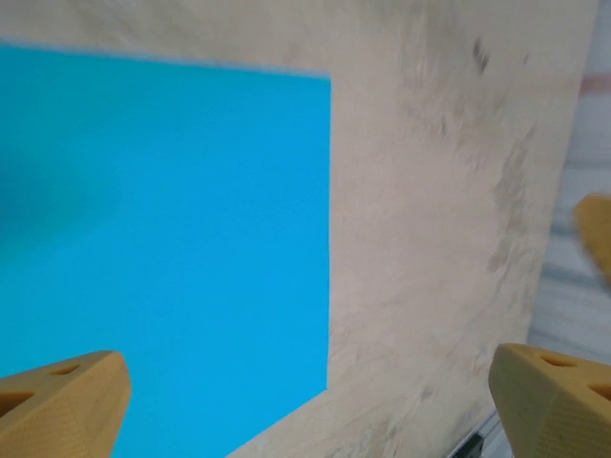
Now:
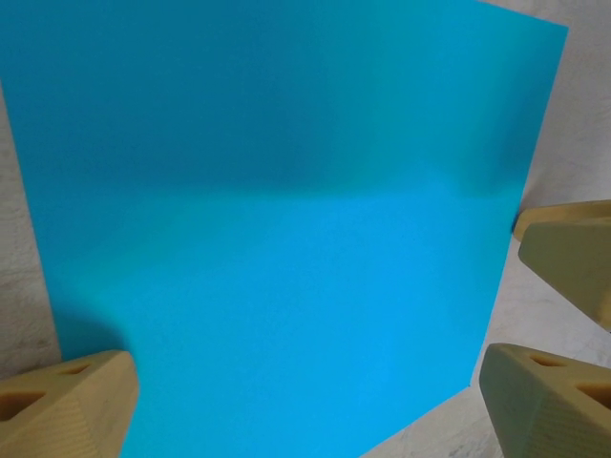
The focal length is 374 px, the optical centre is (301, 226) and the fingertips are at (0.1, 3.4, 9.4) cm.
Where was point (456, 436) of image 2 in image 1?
[328, 439]
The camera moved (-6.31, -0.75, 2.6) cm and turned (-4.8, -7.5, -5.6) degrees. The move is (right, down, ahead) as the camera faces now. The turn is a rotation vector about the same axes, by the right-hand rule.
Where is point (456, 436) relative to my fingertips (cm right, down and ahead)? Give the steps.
Match in image 1: (328, 439)
Lens distortion: small
Without the rotation = (328, 439) rotated by (4.8, 7.5, 5.6) degrees = (357, 406)
Shift in x = 357 − 456 = -99 px
Pixels from centre = 357 − 301 = 56 px
Depth = (focal length × move right − pixels from centre × move ahead) ÷ shift = (374 × (-6.31) − 56 × 2.6) ÷ (-99) = (-2359.94 − 145.6) ÷ (-99) = -2505.54 ÷ (-99) = 25.3 cm
Right of the camera ≈ 10.7 cm
Down from the camera ≈ 14.4 cm
From the fingertips = (right, down, depth) − fingertips = (10.7, 14.4, 25.3) − (0.1, 3.4, 9.4) = (10.6, 11.0, 15.9) cm
Between the fingers? no
